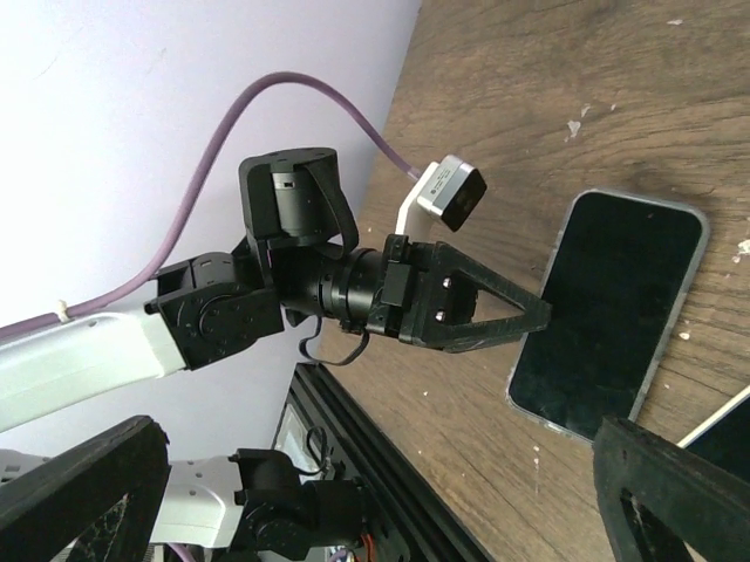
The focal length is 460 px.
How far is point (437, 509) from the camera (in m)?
0.405
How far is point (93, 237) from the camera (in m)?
0.593
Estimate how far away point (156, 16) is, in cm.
56.6
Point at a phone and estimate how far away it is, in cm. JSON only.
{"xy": [626, 258], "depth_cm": 27.1}
